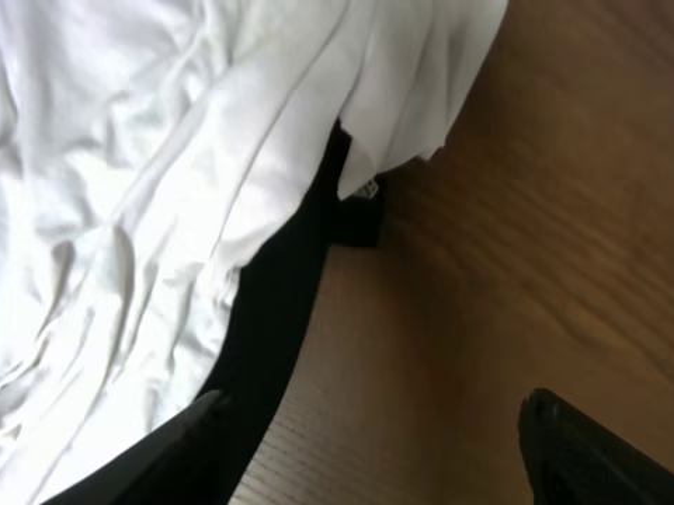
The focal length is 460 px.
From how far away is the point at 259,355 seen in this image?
258mm

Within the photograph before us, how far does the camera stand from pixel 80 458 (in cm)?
24.3

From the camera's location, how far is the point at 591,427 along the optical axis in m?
0.071

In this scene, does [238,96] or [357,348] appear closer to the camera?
[238,96]

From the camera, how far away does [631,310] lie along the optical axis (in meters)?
0.279

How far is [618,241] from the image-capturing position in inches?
11.07

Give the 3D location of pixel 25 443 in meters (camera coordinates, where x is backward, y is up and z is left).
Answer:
(-0.236, -0.094, 0.151)

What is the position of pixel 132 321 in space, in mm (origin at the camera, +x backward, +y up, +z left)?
(-240, -35, 102)

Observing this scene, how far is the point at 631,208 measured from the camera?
283 mm

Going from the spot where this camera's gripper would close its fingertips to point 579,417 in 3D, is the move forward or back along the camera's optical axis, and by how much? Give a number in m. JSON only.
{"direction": "back", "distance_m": 0.020}

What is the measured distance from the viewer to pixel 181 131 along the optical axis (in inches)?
9.17

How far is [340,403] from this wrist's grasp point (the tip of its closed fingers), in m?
0.179

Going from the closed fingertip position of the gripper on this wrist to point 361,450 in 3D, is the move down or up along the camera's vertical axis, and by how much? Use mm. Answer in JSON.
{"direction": "down", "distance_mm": 82}

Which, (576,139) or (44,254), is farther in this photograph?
(576,139)

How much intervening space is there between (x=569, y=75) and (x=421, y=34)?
10.8cm

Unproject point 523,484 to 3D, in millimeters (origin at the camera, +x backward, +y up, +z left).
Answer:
(-270, -143, -115)

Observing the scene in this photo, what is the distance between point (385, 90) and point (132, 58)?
0.128 m

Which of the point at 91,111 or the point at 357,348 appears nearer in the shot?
the point at 91,111

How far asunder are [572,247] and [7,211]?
1.015 ft

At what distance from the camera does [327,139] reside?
0.807 ft

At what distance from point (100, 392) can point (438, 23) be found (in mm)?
274

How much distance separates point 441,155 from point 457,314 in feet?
0.323

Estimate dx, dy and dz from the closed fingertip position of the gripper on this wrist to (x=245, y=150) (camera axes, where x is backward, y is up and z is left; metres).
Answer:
(-0.141, 0.085, 0.054)

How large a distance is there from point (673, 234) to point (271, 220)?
0.262 metres

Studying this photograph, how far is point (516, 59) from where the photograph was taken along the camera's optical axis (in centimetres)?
28.3
